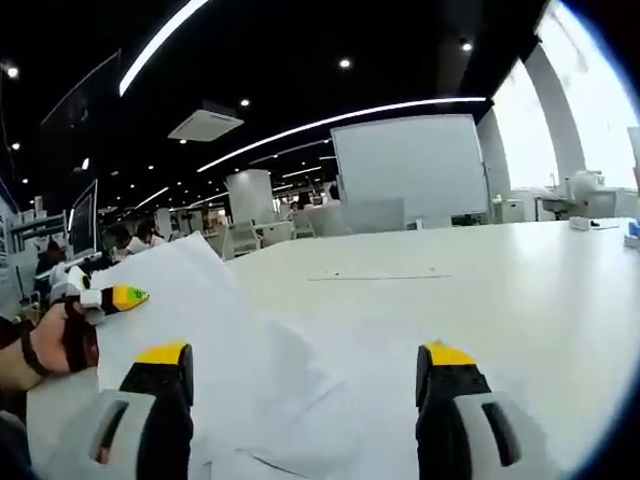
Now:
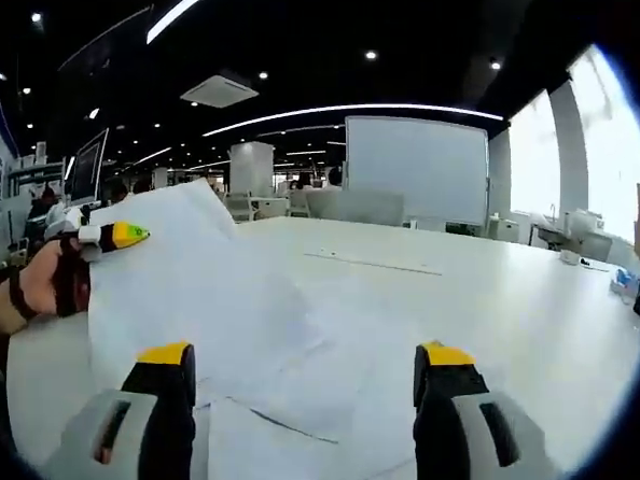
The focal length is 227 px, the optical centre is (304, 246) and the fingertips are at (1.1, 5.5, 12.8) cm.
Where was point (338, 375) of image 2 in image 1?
[343, 412]
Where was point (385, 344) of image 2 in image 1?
[392, 368]
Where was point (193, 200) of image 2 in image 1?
[187, 255]
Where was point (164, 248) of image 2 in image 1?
[163, 306]
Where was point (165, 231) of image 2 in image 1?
[163, 290]
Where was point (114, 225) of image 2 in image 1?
[114, 289]
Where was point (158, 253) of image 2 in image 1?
[159, 312]
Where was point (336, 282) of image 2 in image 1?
[339, 306]
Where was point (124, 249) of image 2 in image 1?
[126, 311]
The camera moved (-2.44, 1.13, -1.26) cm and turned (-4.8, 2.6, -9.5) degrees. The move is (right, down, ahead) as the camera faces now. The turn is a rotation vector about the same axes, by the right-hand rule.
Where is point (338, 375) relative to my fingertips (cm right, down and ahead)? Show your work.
In image 1: (343, 412)
Lens distortion: too large to triangulate
Depth by eye ≈ 15.6 cm
Right of the camera ≈ 2.7 cm
Down from the camera ≈ 10.2 cm
Offset = (right, down, depth) − fingertips = (2.7, 10.2, 15.6) − (1.1, 5.5, 12.8) = (1.6, 4.7, 2.8) cm
Would closing now pinch that exact spot? no
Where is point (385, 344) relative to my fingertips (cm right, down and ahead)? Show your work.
In image 1: (392, 368)
Lens distortion: large, but it has little effect on this depth
With the camera's turn undone = (392, 368) rotated by (4.8, -2.6, 9.5) degrees = (359, 354)
Parallax in x = 359 − 385 = -26 px
Pixels from centre = 359 − 304 = 55 px
Depth = (focal length × move right − pixels from centre × move ahead) ÷ parallax = (227 × (-2.44) − 55 × (-1.26)) ÷ (-26) = (-553.88 − (-69.3)) ÷ (-26) = -484.58 ÷ (-26) = 18.6 cm
Right of the camera ≈ 7.5 cm
Down from the camera ≈ 9.2 cm
Offset = (right, down, depth) − fingertips = (7.5, 9.2, 18.6) − (1.1, 5.5, 12.8) = (6.4, 3.7, 5.8) cm
Would closing now pinch that exact spot? no
